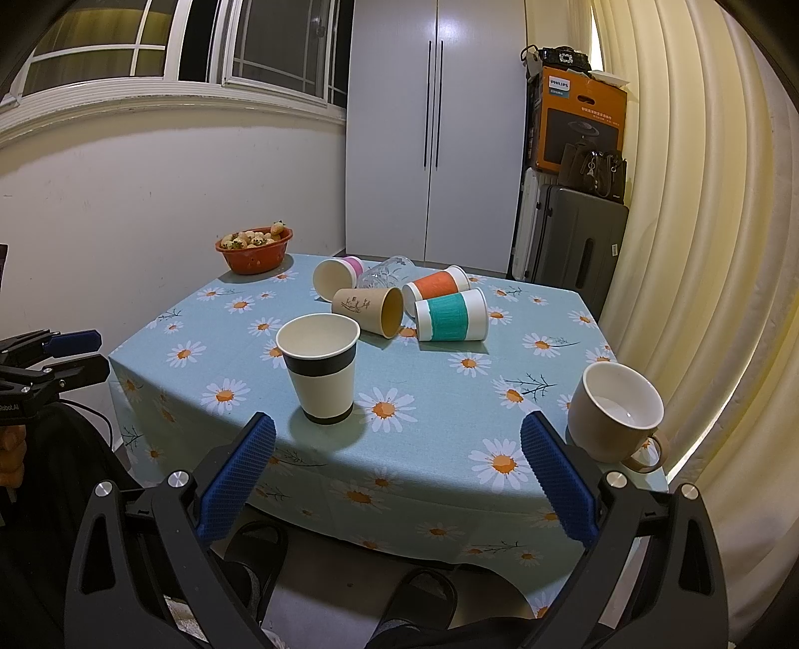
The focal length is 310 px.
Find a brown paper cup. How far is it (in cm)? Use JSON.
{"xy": [375, 309], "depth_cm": 39.7}
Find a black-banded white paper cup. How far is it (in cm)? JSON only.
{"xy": [317, 343], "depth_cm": 28.7}
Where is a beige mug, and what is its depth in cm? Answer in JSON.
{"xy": [614, 406], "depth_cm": 26.4}
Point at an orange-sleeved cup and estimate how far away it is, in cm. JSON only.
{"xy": [450, 280], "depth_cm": 46.7}
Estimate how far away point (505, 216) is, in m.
1.584
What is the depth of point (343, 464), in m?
0.262
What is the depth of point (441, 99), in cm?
131.7
